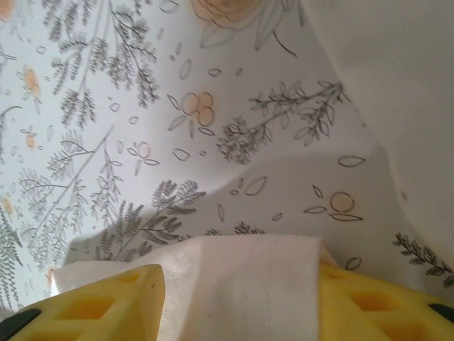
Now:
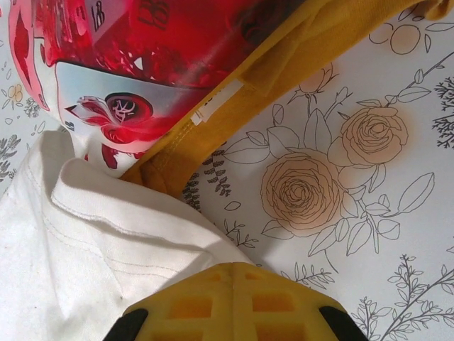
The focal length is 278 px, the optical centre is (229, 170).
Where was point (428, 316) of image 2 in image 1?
out of view
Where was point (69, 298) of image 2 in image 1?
out of view
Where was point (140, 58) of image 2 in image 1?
out of view
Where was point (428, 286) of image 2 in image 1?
out of view
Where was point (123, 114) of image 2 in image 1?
out of view
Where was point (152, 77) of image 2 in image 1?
out of view
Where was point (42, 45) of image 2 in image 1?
out of view
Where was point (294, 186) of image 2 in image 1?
out of view
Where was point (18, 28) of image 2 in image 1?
out of view
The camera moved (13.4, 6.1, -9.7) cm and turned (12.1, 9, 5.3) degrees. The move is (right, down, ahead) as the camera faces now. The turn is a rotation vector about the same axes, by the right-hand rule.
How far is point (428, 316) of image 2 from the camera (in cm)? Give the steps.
In image 1: out of view, so can't triangulate
Depth ≈ 11.6 cm
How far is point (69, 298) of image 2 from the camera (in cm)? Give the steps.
In image 1: out of view, so can't triangulate
Depth ≈ 15.2 cm
